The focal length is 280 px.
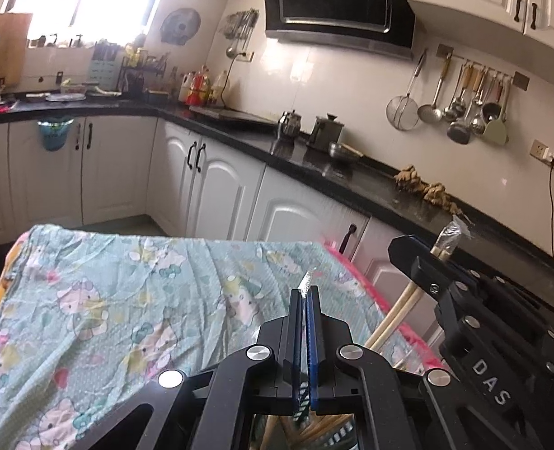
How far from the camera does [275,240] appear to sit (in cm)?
94.1

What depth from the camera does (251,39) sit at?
1.569 metres

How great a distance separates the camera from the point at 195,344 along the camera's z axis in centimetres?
36.4

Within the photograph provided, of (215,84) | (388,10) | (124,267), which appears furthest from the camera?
(215,84)

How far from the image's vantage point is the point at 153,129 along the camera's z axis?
1.346 m

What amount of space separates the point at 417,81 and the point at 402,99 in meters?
0.124

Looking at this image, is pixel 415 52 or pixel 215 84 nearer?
pixel 415 52

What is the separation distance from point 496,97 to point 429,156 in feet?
1.385

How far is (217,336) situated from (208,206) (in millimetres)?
831

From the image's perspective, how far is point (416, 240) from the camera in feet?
0.462

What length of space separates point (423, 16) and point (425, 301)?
1.077 m

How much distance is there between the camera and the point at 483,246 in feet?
2.069

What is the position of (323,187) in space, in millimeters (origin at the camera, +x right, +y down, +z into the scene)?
(130, -105, 770)

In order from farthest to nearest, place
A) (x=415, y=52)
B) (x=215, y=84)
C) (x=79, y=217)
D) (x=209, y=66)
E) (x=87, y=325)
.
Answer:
(x=209, y=66) → (x=215, y=84) → (x=79, y=217) → (x=415, y=52) → (x=87, y=325)

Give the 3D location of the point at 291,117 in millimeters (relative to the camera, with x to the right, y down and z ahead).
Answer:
(58, -484, 1194)

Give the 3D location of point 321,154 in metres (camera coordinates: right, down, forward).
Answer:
(0.182, -0.293, 1.116)

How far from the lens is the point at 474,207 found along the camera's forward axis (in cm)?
95.4

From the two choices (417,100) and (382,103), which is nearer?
(417,100)

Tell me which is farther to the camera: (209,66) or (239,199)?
(209,66)

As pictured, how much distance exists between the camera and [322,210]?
80.3 centimetres

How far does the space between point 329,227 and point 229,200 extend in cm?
43.8

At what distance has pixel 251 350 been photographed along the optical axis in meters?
0.079

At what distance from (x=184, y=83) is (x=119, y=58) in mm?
510
